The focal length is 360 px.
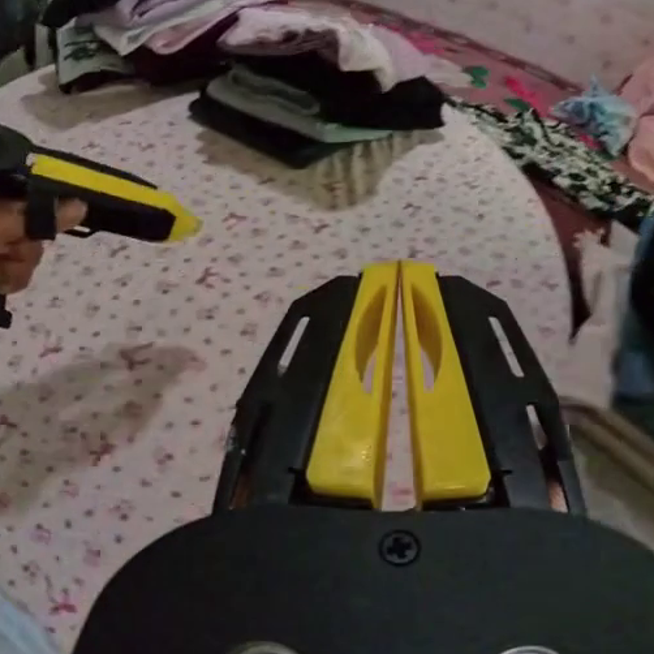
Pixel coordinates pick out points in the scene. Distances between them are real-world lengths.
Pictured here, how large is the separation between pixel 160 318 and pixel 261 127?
0.327 metres

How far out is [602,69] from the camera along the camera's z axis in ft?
4.640

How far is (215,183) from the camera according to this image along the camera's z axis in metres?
0.455

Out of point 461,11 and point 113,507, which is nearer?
point 113,507

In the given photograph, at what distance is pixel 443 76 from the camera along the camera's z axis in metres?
1.120

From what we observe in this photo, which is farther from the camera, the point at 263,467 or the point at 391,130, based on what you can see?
the point at 391,130

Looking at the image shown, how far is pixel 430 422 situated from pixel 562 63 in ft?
8.678

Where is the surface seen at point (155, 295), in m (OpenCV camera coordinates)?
(-0.173, -0.027, 0.349)

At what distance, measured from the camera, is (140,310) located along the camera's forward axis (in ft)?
1.103

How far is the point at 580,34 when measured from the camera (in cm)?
136.2

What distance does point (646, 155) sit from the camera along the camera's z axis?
918 mm

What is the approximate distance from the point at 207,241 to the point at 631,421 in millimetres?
449

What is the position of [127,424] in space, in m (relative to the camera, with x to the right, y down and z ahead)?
(-0.165, 0.083, 0.277)

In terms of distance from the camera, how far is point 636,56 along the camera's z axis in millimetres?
1217

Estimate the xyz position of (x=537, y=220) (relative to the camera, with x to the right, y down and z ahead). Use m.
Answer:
(0.331, -0.162, 0.490)

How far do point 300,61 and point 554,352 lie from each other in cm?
48.4

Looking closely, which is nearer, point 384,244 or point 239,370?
point 239,370

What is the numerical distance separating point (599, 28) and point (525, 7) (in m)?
0.508

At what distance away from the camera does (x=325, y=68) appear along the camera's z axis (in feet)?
1.280

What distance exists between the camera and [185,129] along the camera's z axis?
52.6 centimetres

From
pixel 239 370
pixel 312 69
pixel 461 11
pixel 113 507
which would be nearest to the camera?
pixel 113 507

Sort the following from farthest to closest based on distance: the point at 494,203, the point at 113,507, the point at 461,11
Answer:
the point at 461,11
the point at 494,203
the point at 113,507

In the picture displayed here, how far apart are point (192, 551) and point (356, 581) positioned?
0.085 feet
